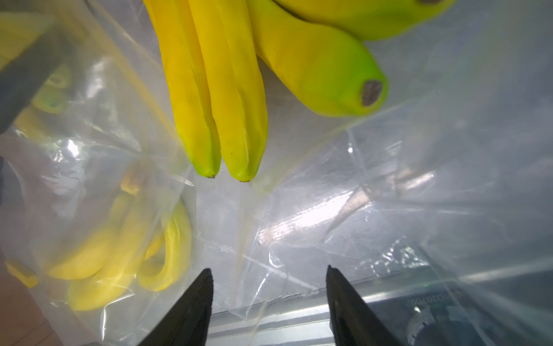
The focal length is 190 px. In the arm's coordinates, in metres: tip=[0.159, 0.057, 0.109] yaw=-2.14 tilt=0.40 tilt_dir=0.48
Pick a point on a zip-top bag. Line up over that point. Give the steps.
Zip-top bag: at (329, 195)
Where the gripper would land: (307, 197)
Offset right in the picture ≈ 0.019 m
Offset up in the picture ≈ 0.005 m
Picture right, in the arm's axes = (cos(yaw), sin(yaw)) = (cos(-2.14), sin(-2.14)) = (-0.539, -0.842)
Picture up, in the arm's axes = (-sin(yaw), cos(yaw)) = (0.842, -0.539)
Move = offset right · picture right + offset up · picture up = 0.019 · (-0.539, -0.842) + 0.005 · (0.842, -0.539) = (-0.006, -0.019) m
Goal = tip + move = (0.159, 0.057) + (-0.006, -0.019) = (0.153, 0.038) m
Distance to move = √((-0.006)² + (-0.019)²) = 0.01992 m
Lined up before the move (within 0.02 m)? 0.01992 < 0.02, so yes
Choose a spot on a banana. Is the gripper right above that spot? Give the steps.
Banana: at (227, 89)
Where the gripper would land: (307, 197)
Offset right in the picture ≈ -0.036 m
Offset up in the picture ≈ 0.085 m
Picture right, in the arm's axes = (cos(yaw), sin(yaw)) = (cos(-2.14), sin(-2.14)) = (-0.539, -0.842)
Picture up, in the arm's axes = (-sin(yaw), cos(yaw)) = (0.842, -0.539)
Move = offset right · picture right + offset up · picture up = -0.036 · (-0.539, -0.842) + 0.085 · (0.842, -0.539) = (0.091, -0.016) m
Goal = tip + move = (0.159, 0.057) + (0.091, -0.016) = (0.250, 0.041) m
Distance to move = √(0.091² + (-0.016)²) = 0.092 m
Lined up (within 0.02 m)? 0.092 ≥ 0.02, so no
